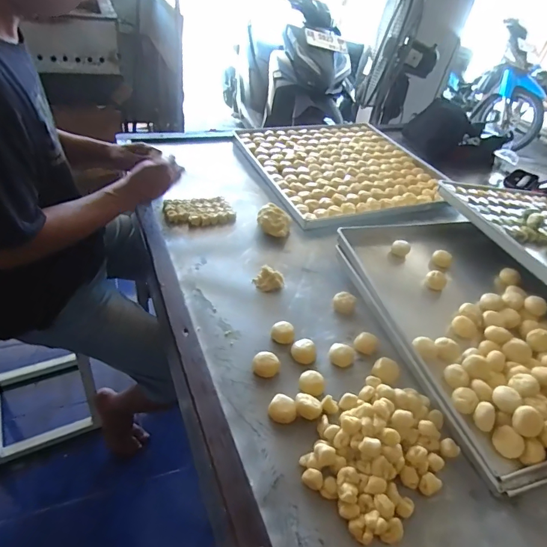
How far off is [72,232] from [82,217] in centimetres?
3.3

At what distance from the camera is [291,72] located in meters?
2.27

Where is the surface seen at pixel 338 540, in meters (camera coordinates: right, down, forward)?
(0.074, 0.306, 0.473)

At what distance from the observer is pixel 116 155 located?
35.84 inches

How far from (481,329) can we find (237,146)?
787 mm

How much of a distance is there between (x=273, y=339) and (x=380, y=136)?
93.5cm

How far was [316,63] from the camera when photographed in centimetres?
214.8

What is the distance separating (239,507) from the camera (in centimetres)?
47.4

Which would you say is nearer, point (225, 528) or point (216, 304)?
point (225, 528)

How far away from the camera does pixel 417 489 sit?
0.53 metres

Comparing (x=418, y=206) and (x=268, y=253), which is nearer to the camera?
(x=268, y=253)

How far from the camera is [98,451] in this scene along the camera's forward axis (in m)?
1.17

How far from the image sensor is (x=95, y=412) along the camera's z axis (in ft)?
3.83

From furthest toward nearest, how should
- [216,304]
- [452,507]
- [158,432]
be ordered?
1. [158,432]
2. [216,304]
3. [452,507]

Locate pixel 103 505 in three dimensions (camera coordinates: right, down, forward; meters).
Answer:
(-0.471, 0.640, 1.131)

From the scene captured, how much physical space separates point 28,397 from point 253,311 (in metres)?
0.98

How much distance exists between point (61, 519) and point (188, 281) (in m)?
0.84

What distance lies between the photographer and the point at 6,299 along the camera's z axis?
2.407 ft

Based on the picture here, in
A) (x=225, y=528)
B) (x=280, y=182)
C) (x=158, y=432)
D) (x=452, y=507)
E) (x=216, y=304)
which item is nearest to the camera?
(x=225, y=528)

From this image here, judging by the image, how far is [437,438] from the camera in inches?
22.55

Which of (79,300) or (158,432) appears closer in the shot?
(79,300)

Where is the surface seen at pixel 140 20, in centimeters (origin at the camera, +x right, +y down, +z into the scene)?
(-78.9, -149.6, 247.4)

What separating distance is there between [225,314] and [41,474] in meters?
0.85
